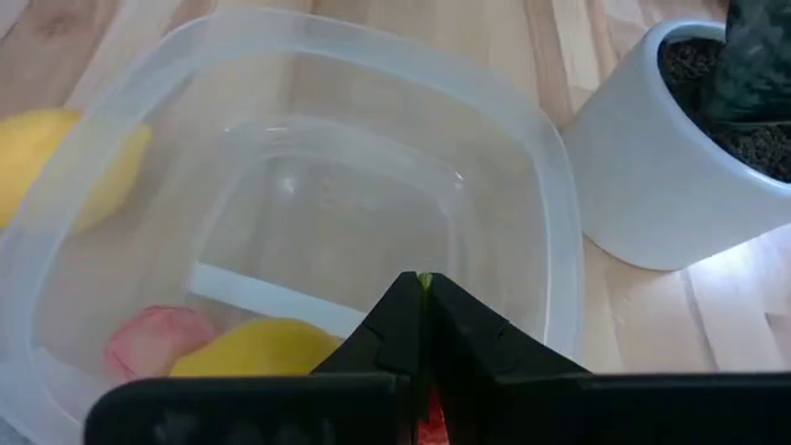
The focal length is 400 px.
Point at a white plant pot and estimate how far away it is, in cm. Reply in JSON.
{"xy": [676, 203], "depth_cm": 16.0}
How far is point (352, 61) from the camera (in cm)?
17.2
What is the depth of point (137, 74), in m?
0.138
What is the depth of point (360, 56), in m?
0.172
